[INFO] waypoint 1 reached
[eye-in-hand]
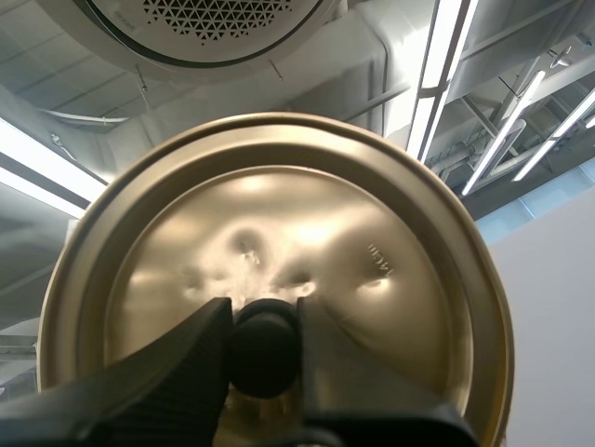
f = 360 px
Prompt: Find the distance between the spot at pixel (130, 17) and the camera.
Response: 25.8 inches

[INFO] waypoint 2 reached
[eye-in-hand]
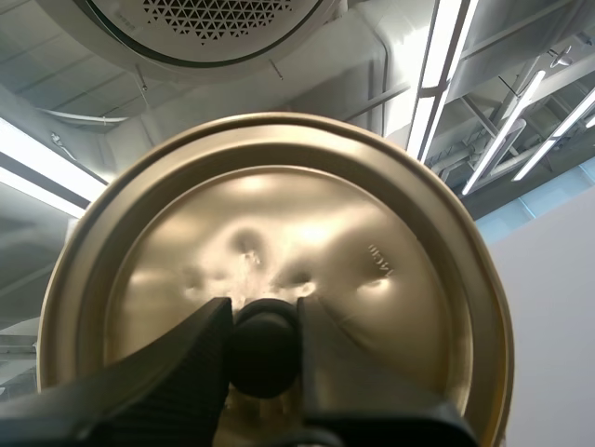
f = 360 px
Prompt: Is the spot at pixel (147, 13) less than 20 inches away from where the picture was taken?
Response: no

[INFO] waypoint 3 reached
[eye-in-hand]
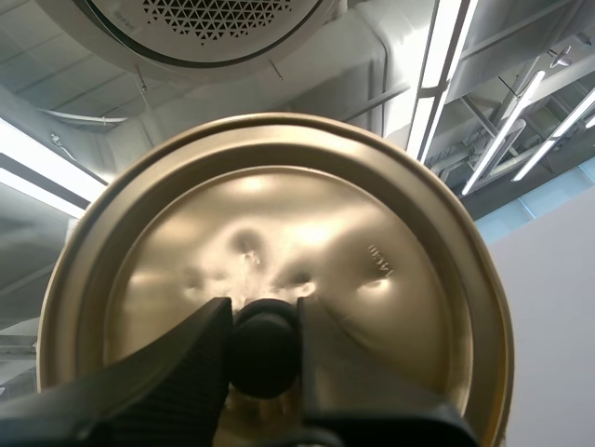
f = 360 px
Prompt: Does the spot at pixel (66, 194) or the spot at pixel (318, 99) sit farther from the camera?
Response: the spot at pixel (318, 99)

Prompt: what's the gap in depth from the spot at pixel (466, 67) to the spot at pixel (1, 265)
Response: 10.9 inches

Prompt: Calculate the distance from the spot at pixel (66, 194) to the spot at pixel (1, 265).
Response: 29.1 inches

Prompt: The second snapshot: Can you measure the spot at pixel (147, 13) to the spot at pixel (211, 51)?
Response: 5.4 inches

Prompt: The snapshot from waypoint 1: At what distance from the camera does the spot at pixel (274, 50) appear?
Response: 31.6 inches

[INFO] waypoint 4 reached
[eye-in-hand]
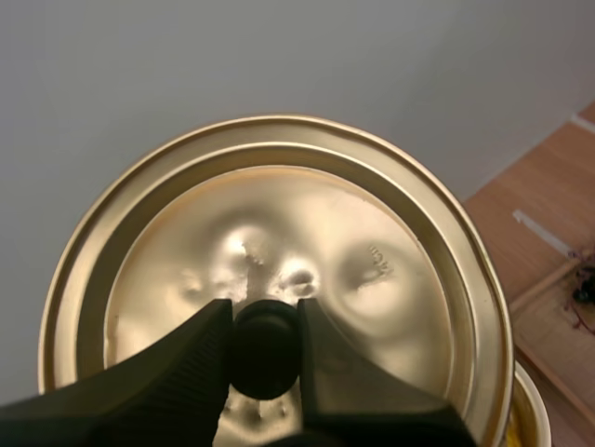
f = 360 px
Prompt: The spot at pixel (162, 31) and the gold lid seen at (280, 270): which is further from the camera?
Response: the spot at pixel (162, 31)

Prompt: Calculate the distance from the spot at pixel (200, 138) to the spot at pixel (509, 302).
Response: 17.1 inches

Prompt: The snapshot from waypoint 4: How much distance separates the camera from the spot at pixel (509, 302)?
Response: 17.2 inches

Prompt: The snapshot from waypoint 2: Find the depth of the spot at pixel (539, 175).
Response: 85.8 inches

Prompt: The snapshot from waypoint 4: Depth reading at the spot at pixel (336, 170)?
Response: 5.6 inches

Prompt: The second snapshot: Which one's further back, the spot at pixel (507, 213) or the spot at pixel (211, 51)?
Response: the spot at pixel (507, 213)

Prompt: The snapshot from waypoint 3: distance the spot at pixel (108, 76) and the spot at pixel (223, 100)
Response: 14.6 inches

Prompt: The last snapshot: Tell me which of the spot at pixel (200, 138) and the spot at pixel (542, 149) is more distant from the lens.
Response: the spot at pixel (542, 149)

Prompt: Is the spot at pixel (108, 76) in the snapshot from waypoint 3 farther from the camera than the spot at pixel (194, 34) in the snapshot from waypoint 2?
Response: yes

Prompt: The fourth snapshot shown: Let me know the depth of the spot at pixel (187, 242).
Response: 5.7 inches

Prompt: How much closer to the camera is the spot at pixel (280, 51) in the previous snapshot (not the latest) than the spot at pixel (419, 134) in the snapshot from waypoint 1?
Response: 14.5 inches

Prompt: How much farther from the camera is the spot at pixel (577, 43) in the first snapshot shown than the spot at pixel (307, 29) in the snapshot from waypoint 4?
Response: 40.6 inches

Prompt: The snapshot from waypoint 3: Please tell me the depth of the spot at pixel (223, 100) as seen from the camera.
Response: 45.4 inches

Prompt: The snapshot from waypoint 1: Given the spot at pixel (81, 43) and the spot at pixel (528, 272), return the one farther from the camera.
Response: the spot at pixel (81, 43)

